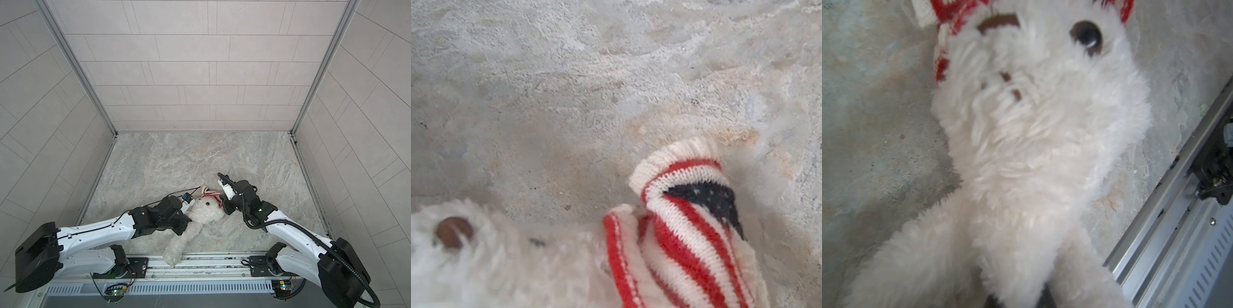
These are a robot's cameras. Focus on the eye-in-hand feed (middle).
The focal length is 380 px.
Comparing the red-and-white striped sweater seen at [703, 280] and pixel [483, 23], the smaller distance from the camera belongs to the red-and-white striped sweater seen at [703, 280].
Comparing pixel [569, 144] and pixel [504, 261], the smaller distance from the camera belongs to pixel [504, 261].
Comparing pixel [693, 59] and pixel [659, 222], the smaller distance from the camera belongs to pixel [659, 222].
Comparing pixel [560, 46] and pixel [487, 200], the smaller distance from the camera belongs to pixel [487, 200].
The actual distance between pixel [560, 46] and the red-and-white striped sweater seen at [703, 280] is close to 10 inches.
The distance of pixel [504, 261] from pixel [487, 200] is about 6 inches.
